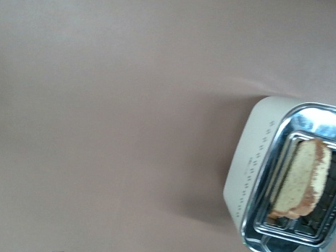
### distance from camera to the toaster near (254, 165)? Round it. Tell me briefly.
44 cm from the camera.

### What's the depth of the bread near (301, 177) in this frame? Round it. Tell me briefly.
It's about 36 cm away.

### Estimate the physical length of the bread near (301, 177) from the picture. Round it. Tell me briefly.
I'd say 11 cm.

